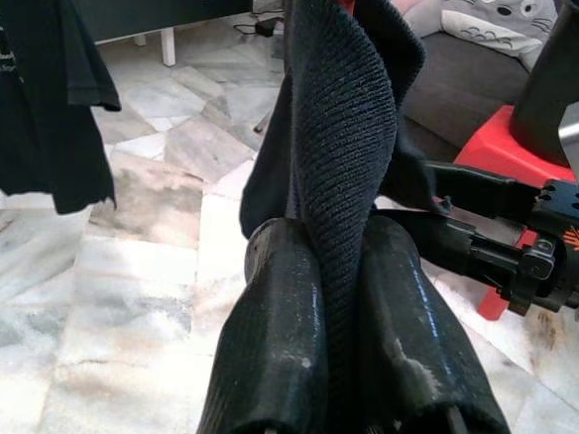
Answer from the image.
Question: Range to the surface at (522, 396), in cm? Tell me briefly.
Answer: The range from the camera to the surface at (522, 396) is 95.8 centimetres.

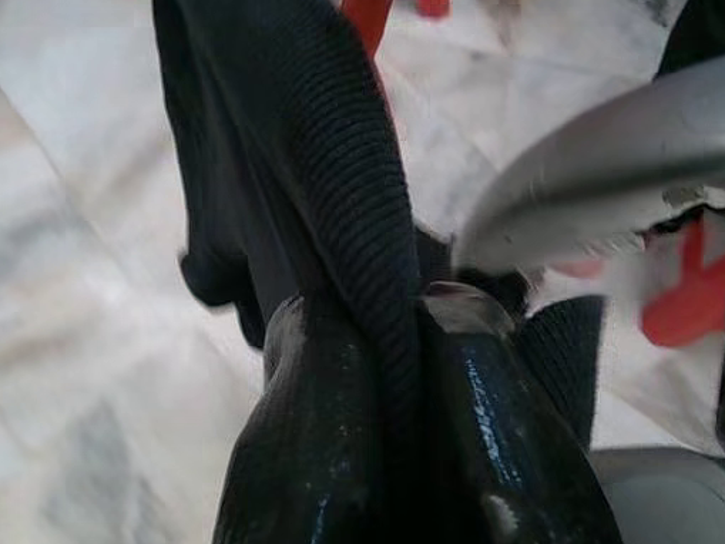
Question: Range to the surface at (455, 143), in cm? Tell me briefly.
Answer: The range from the camera to the surface at (455, 143) is 108.2 centimetres.

